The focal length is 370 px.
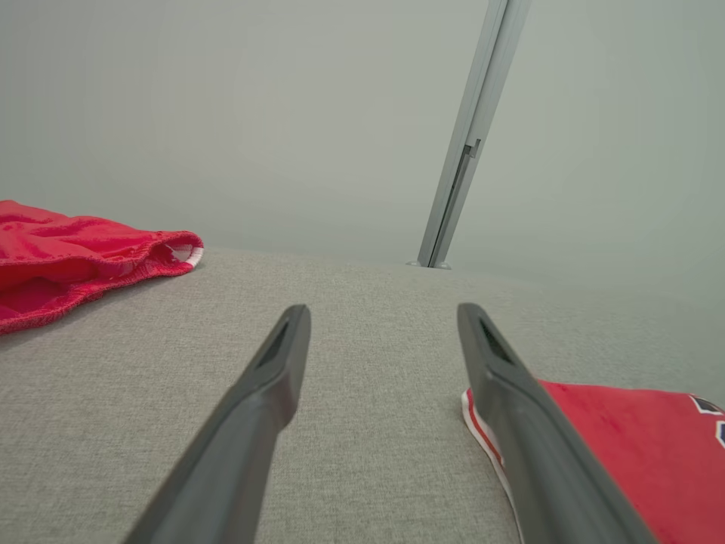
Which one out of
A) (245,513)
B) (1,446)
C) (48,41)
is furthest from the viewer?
(48,41)

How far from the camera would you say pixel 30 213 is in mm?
379

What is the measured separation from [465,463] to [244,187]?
0.609m

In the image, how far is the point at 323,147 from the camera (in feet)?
2.198

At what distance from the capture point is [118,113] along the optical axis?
614mm

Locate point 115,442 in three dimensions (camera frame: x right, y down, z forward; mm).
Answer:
(-132, 91, 200)

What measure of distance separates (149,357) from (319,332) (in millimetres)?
119

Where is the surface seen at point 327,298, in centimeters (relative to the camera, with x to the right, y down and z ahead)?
(-3.2, 2.6, 35.7)

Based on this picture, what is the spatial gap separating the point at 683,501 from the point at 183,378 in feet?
0.969

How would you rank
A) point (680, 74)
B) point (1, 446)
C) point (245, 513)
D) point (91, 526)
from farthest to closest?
point (680, 74) > point (1, 446) > point (91, 526) > point (245, 513)

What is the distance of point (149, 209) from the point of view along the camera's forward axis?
69.1 centimetres

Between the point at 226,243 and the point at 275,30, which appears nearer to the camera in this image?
the point at 275,30

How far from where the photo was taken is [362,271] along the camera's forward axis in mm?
437

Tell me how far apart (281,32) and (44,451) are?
23.76 inches

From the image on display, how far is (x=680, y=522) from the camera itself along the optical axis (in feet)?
0.517

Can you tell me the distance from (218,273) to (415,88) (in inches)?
18.56

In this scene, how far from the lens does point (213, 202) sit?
27.45 inches

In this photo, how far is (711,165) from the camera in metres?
0.754

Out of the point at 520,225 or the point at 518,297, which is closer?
the point at 518,297

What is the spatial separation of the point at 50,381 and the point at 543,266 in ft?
2.880

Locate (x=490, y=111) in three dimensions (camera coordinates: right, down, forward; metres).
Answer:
(0.238, -0.297, 0.677)

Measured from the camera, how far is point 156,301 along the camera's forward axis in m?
0.314

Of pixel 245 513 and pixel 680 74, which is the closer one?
pixel 245 513
